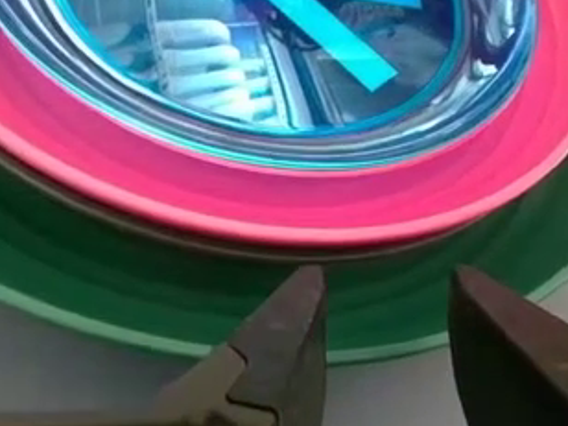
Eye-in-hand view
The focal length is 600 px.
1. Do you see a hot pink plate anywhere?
yes
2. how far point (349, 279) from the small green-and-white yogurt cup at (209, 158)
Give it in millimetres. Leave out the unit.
not in the image
